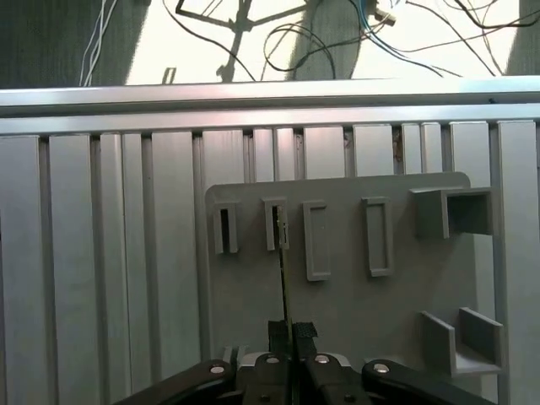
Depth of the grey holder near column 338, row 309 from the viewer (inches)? I'd say 10.1 in.
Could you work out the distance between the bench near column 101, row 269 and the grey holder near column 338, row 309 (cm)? Straight line: 18.7 cm.
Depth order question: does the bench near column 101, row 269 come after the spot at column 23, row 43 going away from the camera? No.
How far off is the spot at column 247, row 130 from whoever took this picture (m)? Roughly 0.265 m.
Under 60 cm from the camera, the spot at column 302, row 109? Yes.
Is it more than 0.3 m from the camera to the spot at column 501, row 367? No.
